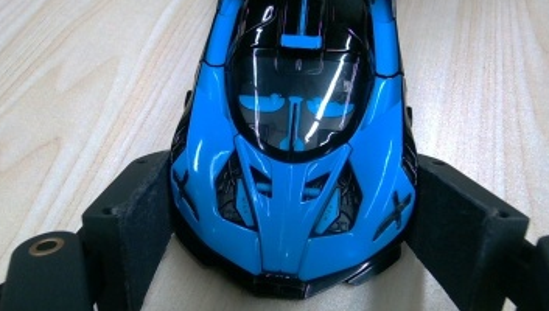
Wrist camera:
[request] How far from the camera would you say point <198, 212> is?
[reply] About 8.1 centimetres.
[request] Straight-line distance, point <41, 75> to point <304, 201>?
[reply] Close to 12.8 centimetres.
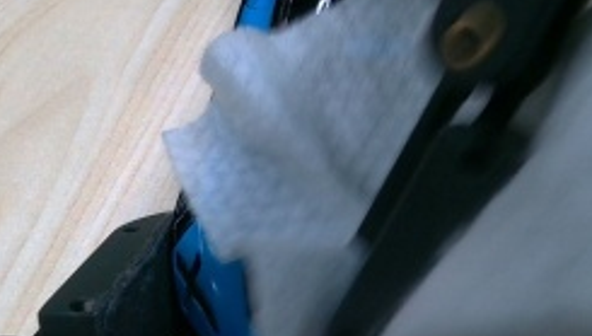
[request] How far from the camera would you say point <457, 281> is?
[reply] About 4.9 centimetres.
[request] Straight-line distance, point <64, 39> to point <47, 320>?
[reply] Close to 11.4 centimetres.
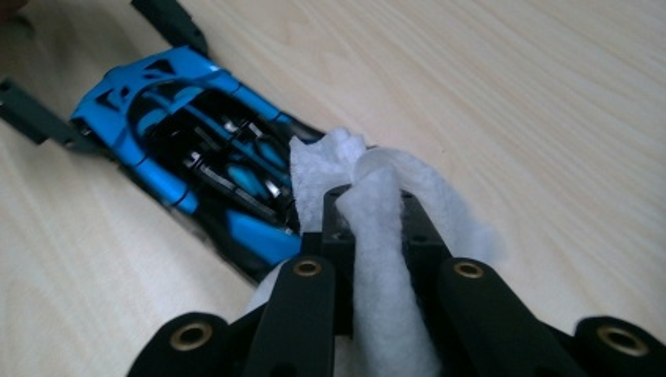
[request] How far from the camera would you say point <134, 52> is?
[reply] About 19.7 centimetres.
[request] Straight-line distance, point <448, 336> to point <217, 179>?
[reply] Close to 10.5 centimetres.
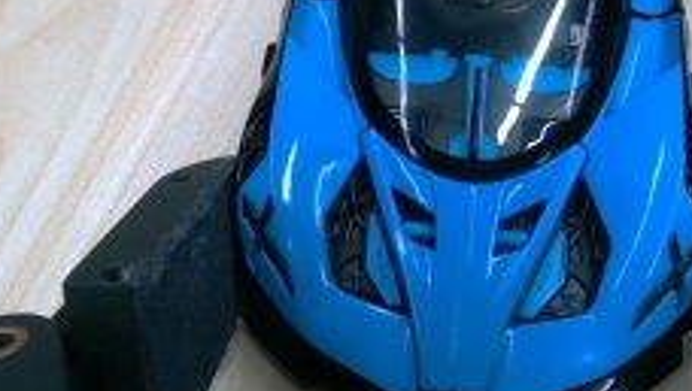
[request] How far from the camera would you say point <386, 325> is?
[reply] About 7.9 centimetres.
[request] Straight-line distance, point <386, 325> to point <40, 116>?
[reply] Close to 8.8 centimetres.
